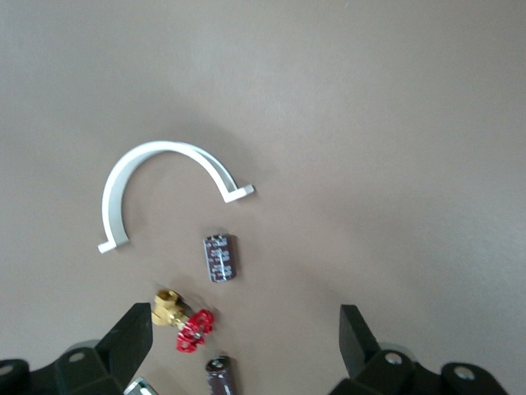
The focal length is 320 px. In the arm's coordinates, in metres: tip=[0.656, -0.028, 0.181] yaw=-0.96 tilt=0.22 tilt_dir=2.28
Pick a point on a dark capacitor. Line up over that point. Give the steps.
Dark capacitor: at (221, 258)
Spot straight below the gripper: (293, 240)
Gap right in the image: about -0.074 m
Gap up in the image: about -0.017 m
Image right, in the arm's axes = (cos(yaw), sin(yaw)) = (cos(-0.96), sin(-0.96)) = (0.574, -0.819)
Image up, in the arm's axes = (-sin(yaw), cos(yaw)) = (0.819, 0.574)
Move = gap right * image right + gap up * image up = -0.074 * (0.574, -0.819) + (-0.017) * (0.819, 0.574) = (-0.056, 0.051) m
Target = tip + move = (0.656, -0.028) + (-0.056, 0.051) = (0.600, 0.023) m
Distance to move = sqrt((-0.056)^2 + 0.051^2) = 0.076 m
Lined up already (within 0.02 m)? 0.076 >= 0.02, so no
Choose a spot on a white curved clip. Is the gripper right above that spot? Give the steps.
White curved clip: at (168, 147)
Spot straight below the gripper: (293, 240)
Gap right in the image: about -0.131 m
Gap up in the image: about 0.101 m
Image right, in the arm's axes = (cos(yaw), sin(yaw)) = (cos(-0.96), sin(-0.96)) = (0.574, -0.819)
Image up, in the arm's axes = (-sin(yaw), cos(yaw)) = (0.819, 0.574)
Move = gap right * image right + gap up * image up = -0.131 * (0.574, -0.819) + 0.101 * (0.819, 0.574) = (0.008, 0.165) m
Target = tip + move = (0.656, -0.028) + (0.008, 0.165) = (0.664, 0.137) m
Distance to move = sqrt(0.008^2 + 0.165^2) = 0.165 m
Lined up (within 0.02 m)? 0.165 >= 0.02, so no
